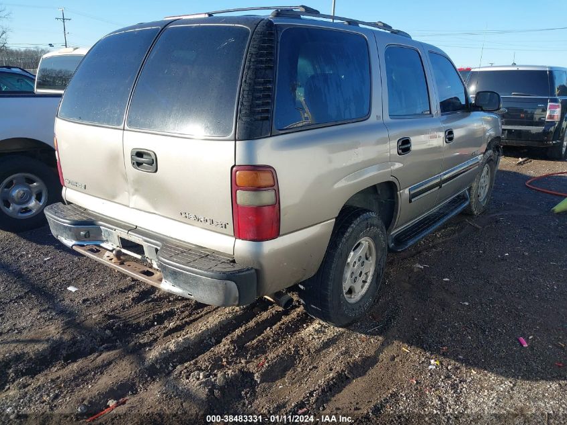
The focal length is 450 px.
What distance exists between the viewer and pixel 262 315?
11.3 ft

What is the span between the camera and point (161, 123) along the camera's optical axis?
2.67 meters

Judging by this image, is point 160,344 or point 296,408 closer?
point 296,408

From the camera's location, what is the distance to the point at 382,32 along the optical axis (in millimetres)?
3569

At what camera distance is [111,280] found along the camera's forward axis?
3985mm

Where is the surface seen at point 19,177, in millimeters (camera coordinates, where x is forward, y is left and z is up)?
(5002, 2967, 392)

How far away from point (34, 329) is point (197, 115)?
202 cm

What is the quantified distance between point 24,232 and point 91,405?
11.0ft

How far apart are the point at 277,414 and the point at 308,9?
8.45 ft

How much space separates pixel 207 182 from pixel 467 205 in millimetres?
4141

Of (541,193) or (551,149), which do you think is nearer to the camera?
(541,193)

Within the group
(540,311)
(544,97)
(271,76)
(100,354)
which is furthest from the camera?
(544,97)

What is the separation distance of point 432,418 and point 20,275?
3666 mm

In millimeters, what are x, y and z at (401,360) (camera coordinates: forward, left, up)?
(2969, -785, -984)

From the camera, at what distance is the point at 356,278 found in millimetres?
3317

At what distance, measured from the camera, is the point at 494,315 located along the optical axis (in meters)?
3.51

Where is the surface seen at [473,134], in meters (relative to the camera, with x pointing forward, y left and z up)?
(5.03, -2.14, 0.88)

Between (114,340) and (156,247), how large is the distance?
827 millimetres

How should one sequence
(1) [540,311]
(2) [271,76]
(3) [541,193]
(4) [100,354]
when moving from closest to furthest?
(2) [271,76]
(4) [100,354]
(1) [540,311]
(3) [541,193]

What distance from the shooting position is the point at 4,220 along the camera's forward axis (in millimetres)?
4908

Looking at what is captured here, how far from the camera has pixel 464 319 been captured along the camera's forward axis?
3460mm

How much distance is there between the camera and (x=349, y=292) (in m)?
3.33

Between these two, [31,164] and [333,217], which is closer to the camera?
[333,217]
